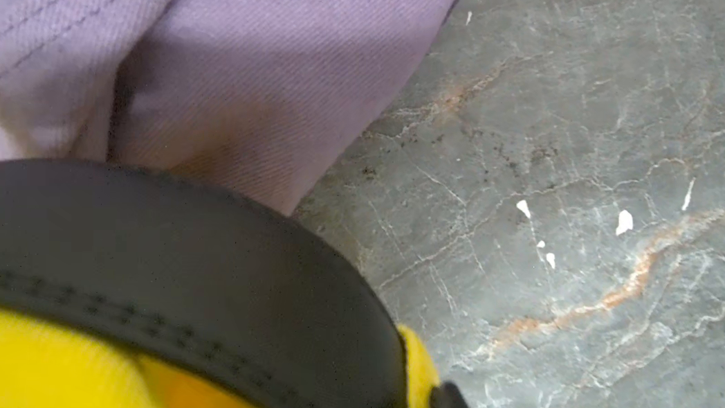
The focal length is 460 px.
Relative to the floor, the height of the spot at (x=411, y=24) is 7.1 centimetres.
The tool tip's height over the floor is 10.8 centimetres.
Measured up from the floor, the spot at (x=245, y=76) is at 7.2 centimetres.
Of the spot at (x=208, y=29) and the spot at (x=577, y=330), the spot at (x=577, y=330) is lower.
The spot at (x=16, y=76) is 8.9 centimetres above the floor.
